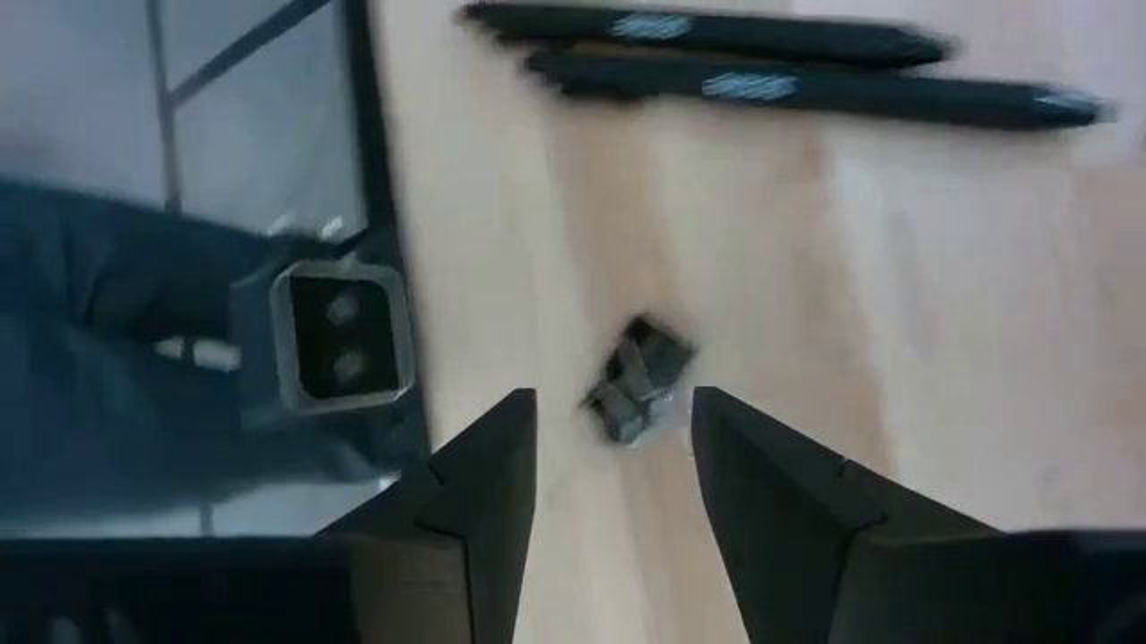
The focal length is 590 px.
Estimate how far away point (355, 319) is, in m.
0.178
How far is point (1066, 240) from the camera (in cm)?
12.0
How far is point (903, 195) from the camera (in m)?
0.134
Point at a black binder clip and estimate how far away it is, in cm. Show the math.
Pixel: (631, 378)
Opposite edges: (606, 437), (668, 327)
Span in pixels = √((668 - 606)² + (437 - 327)²) = 126 px
Physical span ≈ 3.5 cm
Distance from the camera = focal length × physical span / span in pixels = 590 × 3.5 / 126 = 16.4 cm
